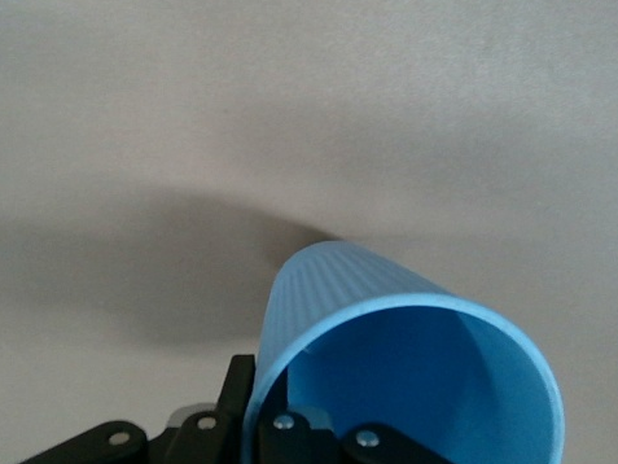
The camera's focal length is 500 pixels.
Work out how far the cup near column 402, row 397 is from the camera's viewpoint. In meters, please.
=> 0.201 meters.
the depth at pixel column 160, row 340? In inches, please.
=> 9.0 inches.
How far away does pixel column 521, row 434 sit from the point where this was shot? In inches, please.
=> 5.8 inches.
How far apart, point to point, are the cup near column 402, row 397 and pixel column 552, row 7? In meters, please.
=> 0.170 meters.
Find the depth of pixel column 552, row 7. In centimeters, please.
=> 20.6 centimeters.
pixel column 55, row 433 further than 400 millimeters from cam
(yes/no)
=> No.
